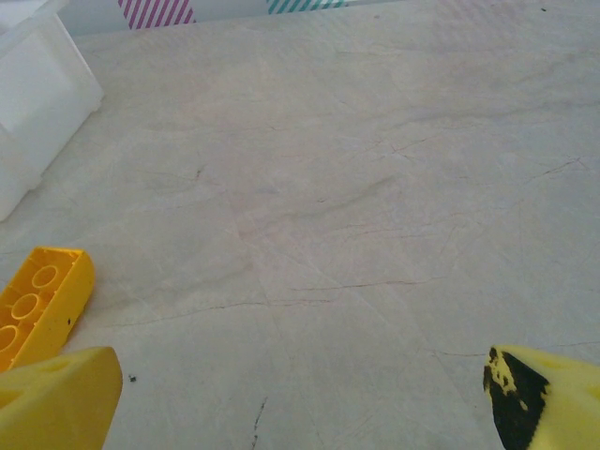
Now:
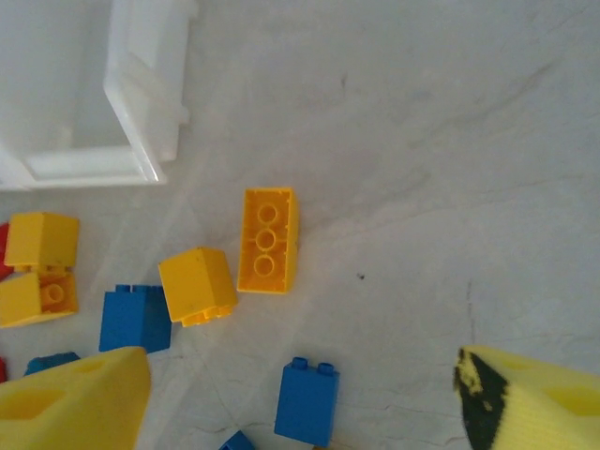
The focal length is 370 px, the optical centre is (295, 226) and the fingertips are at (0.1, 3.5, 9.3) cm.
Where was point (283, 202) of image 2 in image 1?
[68, 264]
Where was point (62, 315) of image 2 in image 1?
out of view
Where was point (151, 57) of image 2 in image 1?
[12, 123]
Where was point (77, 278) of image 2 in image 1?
out of view
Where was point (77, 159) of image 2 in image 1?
out of view
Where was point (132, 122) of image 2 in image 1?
out of view
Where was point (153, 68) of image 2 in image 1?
[9, 132]
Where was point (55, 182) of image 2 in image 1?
out of view
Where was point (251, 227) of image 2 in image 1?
[18, 289]
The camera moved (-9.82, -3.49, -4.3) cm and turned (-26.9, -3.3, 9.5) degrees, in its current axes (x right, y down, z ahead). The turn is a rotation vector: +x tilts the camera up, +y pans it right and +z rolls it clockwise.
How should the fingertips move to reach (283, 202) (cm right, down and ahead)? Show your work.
Match in image 1: (68, 264)
Lens distortion: small
With the camera's turn undone = (68, 264) rotated by (26.9, 3.3, -9.5) degrees = (83, 124)
Shift in x = 83 - 283 = -200 px
Pixels from centre = 83 - 295 = -212 px
Depth = (focal length · move right - pixels from centre · move ahead) / shift = (370 · (-9.82) - (-212) · (-4.3)) / (-200) = (-3633.4 - 911.6) / (-200) = -4545 / (-200) = 22.7 cm
Right of the camera = (x - centre x) · depth / focal length = (283 - 295) · 22.7 / 370 = -0.7 cm
Down from the camera = (y - centre y) · depth / focal length = (202 - 226) · 22.7 / 370 = -1.5 cm
Offset = (right, down, depth) - fingertips = (-0.7, -1.5, 22.7) - (0.1, 3.5, 9.3) = (-0.8, -5.0, 13.4) cm
Between the fingers? no
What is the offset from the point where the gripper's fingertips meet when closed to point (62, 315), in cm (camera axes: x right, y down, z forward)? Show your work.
Match in image 1: out of view, so can't triangulate
Depth by eye ≈ 27.5 cm
Right of the camera ≈ -17.6 cm
Down from the camera ≈ 6.7 cm
Offset = (right, down, depth) - fingertips = (-17.6, 6.7, 27.5) - (0.1, 3.5, 9.3) = (-17.7, 3.2, 18.2) cm
Between the fingers? no
